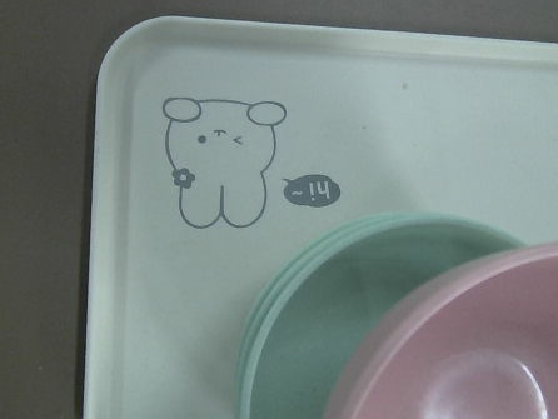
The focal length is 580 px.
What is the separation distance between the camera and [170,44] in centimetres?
27.4

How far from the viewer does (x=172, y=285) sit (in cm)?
27.6

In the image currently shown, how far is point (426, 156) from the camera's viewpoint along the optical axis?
0.296 meters

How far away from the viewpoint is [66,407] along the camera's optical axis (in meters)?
0.268

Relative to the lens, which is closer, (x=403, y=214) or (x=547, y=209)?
(x=403, y=214)

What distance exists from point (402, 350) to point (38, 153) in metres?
0.182

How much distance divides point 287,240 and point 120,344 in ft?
0.300

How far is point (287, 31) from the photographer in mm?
281

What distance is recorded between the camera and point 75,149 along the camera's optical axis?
269 millimetres

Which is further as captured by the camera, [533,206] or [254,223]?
[533,206]

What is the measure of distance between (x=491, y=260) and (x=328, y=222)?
0.389 feet

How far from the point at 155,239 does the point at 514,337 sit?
0.159m

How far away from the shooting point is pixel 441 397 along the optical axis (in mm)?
212

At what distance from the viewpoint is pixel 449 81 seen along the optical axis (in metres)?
0.297

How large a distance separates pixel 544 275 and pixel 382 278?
3.64 inches

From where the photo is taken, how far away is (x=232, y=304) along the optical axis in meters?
0.280

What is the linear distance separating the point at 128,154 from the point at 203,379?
0.112 meters

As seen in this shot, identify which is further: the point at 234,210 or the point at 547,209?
the point at 547,209

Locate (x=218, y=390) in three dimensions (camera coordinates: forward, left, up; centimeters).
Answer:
(27.9, 2.9, -8.6)

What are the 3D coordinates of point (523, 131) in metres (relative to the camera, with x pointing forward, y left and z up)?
(0.304, -0.128, 0.041)

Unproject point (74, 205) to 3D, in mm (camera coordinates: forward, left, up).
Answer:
(269, 95, 2)
